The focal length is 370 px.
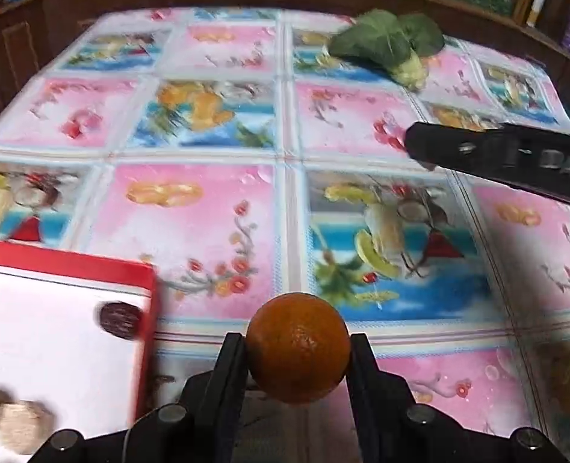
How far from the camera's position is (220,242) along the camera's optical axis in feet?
0.75

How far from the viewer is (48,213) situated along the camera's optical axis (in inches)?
9.03

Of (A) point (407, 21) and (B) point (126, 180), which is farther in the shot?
(A) point (407, 21)

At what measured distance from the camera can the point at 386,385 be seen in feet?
0.28

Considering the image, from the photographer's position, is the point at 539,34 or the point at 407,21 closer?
the point at 407,21

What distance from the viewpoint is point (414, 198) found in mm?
273

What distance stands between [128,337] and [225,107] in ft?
0.77

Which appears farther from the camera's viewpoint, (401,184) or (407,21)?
(407,21)

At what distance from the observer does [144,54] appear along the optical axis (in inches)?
15.99

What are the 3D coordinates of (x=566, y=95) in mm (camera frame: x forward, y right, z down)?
(1123, 1146, -575)

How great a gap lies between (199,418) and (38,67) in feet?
5.05

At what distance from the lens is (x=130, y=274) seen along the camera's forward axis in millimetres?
180

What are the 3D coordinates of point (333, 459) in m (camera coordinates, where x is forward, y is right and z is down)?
(0.149, 0.022, 0.107)

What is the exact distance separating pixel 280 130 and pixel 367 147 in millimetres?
77

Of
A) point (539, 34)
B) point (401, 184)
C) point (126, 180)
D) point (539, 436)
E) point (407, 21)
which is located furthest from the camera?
point (539, 34)

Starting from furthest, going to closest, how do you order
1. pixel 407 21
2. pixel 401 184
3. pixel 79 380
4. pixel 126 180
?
pixel 407 21
pixel 401 184
pixel 126 180
pixel 79 380

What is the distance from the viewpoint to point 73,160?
0.27 meters

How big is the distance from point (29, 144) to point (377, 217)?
1.001 ft

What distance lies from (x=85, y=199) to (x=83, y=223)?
0.02 m

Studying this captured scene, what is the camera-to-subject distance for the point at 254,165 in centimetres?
27.9

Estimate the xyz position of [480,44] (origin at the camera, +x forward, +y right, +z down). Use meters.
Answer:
(1.141, 0.735, -0.725)

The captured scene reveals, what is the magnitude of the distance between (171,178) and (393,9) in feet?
3.91

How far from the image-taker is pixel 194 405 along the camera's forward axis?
3.20 inches
